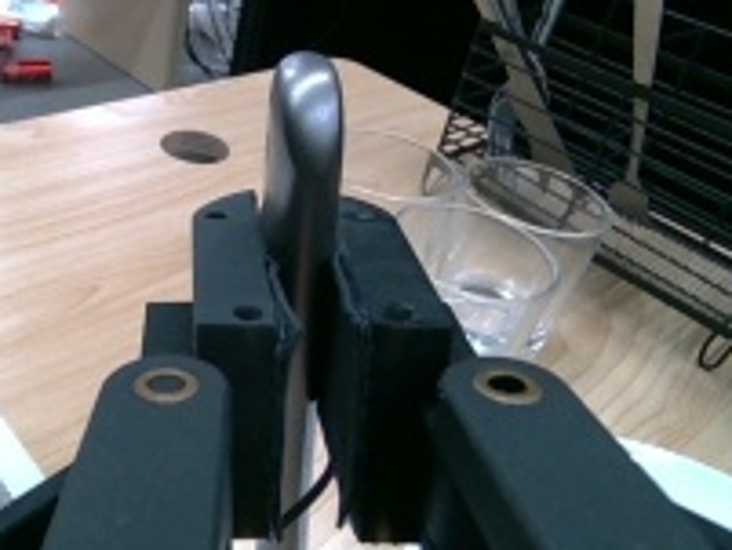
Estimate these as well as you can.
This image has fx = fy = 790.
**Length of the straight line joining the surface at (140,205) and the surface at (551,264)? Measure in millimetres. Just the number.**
244

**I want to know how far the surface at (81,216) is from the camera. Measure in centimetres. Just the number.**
44.4

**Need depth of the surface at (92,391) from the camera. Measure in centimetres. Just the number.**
34.0

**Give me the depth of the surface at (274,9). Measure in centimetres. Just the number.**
163.5

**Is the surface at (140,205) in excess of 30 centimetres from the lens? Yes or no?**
Yes.

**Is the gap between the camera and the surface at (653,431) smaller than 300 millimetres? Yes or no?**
No.

